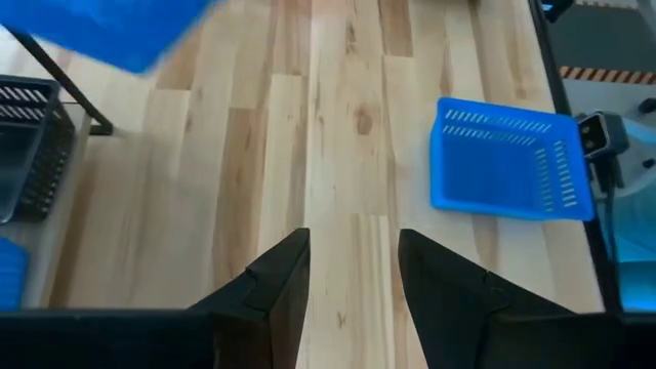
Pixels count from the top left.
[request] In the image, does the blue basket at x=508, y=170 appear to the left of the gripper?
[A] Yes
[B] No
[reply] [B]
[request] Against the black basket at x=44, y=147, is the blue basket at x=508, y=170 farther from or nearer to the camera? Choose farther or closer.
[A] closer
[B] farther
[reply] [B]
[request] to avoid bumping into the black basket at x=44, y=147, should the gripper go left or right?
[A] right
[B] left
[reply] [A]
